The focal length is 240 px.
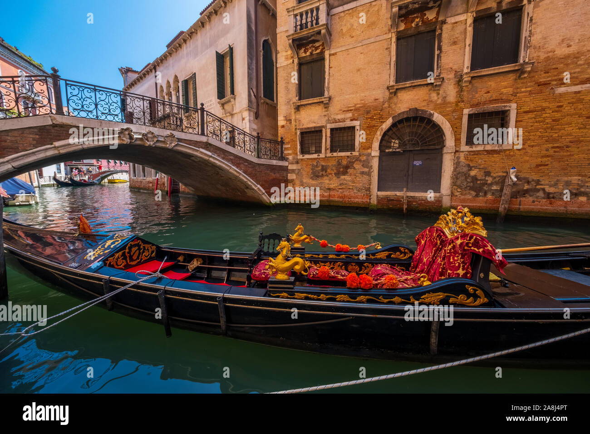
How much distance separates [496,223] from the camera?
6.87 m

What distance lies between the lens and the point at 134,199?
47.7ft

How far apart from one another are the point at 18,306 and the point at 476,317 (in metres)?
4.91

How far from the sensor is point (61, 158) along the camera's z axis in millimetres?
6246

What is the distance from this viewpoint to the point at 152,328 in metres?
2.53

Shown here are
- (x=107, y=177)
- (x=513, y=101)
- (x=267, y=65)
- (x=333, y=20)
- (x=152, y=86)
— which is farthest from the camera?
(x=107, y=177)

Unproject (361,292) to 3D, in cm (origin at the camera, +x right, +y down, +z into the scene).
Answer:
(55, 63, 200)

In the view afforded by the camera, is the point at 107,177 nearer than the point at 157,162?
No

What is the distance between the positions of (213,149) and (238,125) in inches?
150

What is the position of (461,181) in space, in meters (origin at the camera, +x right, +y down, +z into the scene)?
(5.14, -1.08, 7.40)

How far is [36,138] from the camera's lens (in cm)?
492

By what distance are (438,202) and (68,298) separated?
9.02m

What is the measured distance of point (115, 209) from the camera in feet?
34.4

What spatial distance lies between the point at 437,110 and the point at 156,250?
854 centimetres

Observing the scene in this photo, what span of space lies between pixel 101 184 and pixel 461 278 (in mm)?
39386

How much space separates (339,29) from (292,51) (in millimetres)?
1944

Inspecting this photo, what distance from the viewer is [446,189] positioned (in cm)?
762

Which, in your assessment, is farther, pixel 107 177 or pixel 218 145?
pixel 107 177

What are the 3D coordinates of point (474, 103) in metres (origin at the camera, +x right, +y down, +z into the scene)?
(5.27, -3.35, 7.07)

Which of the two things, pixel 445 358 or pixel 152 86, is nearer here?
pixel 445 358

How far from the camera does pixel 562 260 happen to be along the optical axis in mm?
2738

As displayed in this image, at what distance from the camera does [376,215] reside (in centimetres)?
830

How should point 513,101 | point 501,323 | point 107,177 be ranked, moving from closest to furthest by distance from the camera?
1. point 501,323
2. point 513,101
3. point 107,177
